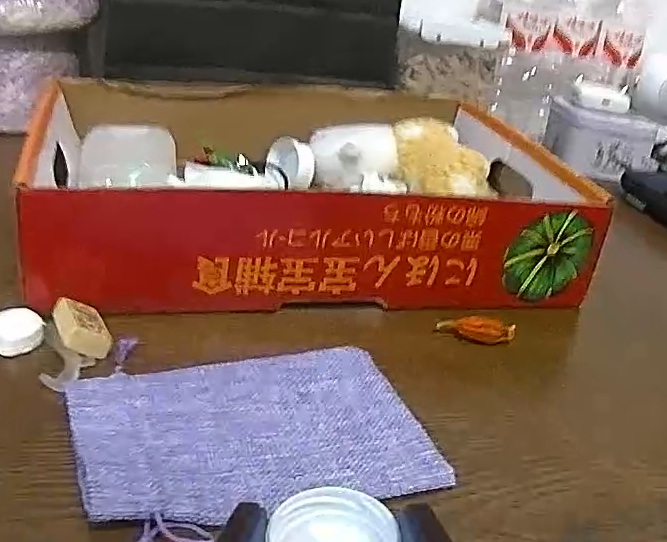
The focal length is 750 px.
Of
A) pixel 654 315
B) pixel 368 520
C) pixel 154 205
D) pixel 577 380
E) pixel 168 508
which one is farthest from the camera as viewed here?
pixel 654 315

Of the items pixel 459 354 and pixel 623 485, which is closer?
pixel 623 485

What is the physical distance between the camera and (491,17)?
733 mm

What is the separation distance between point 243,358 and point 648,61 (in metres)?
0.652

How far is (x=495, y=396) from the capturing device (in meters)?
0.347

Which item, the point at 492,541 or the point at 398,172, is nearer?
the point at 492,541

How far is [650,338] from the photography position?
422 millimetres

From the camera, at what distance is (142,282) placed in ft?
1.179

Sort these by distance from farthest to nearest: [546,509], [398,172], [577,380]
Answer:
[398,172], [577,380], [546,509]

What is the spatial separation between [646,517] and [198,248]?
23.9 cm

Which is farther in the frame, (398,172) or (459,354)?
(398,172)

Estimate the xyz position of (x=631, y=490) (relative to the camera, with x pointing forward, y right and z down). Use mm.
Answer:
(294, 129, 93)

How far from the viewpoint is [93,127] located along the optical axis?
0.507 meters

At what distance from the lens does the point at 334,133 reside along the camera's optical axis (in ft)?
1.770

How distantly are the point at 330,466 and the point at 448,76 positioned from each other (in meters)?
0.485

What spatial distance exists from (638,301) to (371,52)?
1.068 feet

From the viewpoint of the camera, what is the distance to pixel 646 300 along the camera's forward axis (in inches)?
18.57

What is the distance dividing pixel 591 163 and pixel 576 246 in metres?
0.335

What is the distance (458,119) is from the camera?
0.597 meters

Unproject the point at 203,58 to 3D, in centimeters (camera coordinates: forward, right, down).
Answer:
(62.4, -11.2, -18.6)

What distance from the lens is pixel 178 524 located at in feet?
0.795

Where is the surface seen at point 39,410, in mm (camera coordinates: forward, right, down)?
(293, -124, 57)

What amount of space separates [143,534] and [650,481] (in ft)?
0.710
